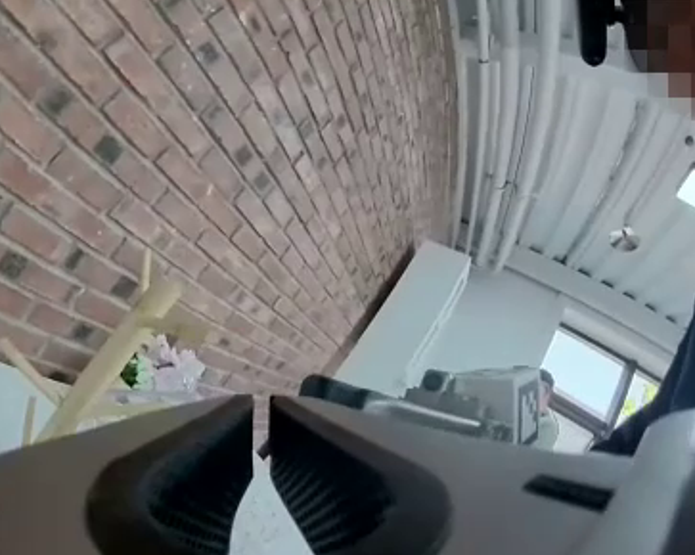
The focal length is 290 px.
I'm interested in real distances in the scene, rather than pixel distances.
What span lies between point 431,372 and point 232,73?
550 millimetres

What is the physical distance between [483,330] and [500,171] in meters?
1.433

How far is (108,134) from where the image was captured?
0.971ft

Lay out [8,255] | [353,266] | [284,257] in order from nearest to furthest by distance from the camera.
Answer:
[8,255], [284,257], [353,266]

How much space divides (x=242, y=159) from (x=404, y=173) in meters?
0.849

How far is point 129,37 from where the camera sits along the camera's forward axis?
25.4 centimetres

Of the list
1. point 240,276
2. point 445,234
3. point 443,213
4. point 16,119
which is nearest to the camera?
point 16,119

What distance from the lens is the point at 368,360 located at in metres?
1.397

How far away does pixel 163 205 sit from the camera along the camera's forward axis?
426 millimetres

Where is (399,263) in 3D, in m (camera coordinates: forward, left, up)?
(1.643, -0.286, 0.078)

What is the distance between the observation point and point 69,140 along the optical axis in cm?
25.2

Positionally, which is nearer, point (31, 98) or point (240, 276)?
point (31, 98)

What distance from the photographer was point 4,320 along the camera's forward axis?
0.810 feet

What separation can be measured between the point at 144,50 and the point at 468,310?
2.840 meters

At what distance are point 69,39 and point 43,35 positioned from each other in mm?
38

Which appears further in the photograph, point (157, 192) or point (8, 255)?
point (157, 192)

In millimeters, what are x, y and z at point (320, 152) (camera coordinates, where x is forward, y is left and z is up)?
(719, 59, 327)

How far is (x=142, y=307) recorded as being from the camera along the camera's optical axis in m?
0.154

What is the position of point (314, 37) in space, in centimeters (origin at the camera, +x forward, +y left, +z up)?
(53.5, 3.9, 53.7)

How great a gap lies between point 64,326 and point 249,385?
684 mm

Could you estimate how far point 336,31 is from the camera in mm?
577

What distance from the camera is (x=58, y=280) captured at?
311 mm

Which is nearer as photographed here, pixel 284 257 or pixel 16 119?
pixel 16 119
